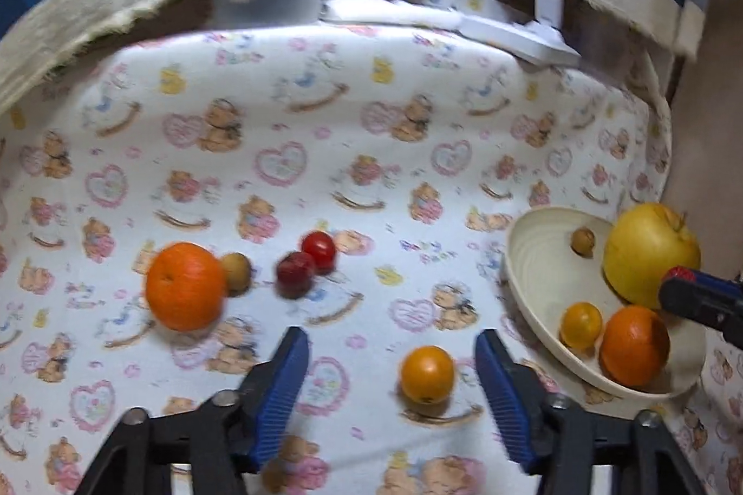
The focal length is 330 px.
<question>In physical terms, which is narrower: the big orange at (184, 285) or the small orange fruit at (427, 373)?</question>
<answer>small orange fruit</answer>
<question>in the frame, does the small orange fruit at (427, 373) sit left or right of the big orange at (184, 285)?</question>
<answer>right</answer>
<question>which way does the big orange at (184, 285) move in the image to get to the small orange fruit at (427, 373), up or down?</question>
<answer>down</answer>
